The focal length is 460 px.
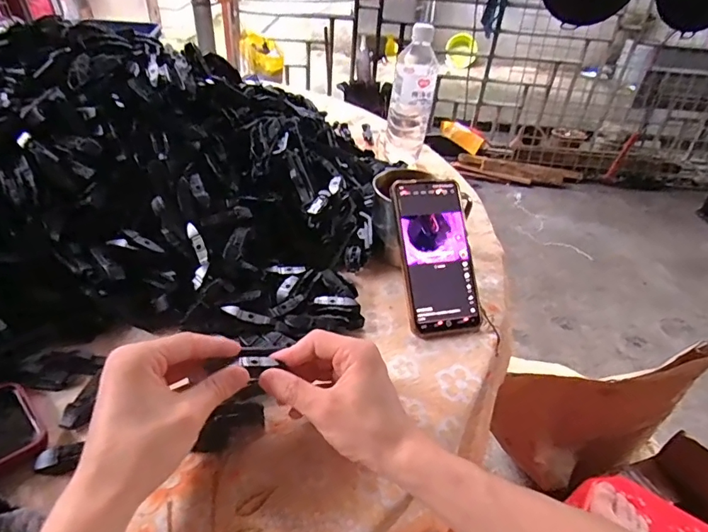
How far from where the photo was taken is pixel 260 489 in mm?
334

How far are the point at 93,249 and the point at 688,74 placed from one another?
2.418m

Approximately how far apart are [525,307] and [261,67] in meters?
1.586

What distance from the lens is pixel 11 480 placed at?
1.048 ft

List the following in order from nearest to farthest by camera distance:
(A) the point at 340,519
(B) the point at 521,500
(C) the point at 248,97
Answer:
(B) the point at 521,500
(A) the point at 340,519
(C) the point at 248,97

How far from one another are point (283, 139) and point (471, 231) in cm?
29.1

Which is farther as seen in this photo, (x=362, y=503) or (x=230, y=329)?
(x=230, y=329)

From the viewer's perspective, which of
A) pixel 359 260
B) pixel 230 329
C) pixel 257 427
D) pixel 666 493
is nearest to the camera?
pixel 257 427

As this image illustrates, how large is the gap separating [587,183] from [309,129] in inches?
83.83

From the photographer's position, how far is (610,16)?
6.129 ft

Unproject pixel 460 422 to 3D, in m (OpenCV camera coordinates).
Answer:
(0.092, 0.136, 0.398)

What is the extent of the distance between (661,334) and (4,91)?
1932 mm

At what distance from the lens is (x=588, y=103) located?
7.263 feet

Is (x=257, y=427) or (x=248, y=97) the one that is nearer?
(x=257, y=427)

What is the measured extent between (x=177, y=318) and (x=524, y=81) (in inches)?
85.47

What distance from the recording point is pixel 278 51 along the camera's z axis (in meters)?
2.100

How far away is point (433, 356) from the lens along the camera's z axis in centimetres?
45.6

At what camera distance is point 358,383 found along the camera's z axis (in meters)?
0.334

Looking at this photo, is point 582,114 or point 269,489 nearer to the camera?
point 269,489

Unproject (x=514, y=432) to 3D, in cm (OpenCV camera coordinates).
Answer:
(33.9, 35.0, 96.4)

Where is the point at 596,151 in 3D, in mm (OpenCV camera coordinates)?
(1231, -580, 2318)

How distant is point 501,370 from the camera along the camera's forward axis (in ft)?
2.613

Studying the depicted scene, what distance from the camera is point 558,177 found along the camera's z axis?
233.9cm
